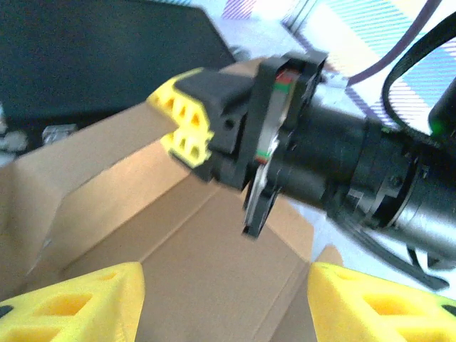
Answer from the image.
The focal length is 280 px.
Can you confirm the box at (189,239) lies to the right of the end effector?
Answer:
No.
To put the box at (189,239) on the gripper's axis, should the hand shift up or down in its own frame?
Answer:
It's down in the gripper's frame.
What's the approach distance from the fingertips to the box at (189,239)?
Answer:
16.6 cm in the pointing direction.
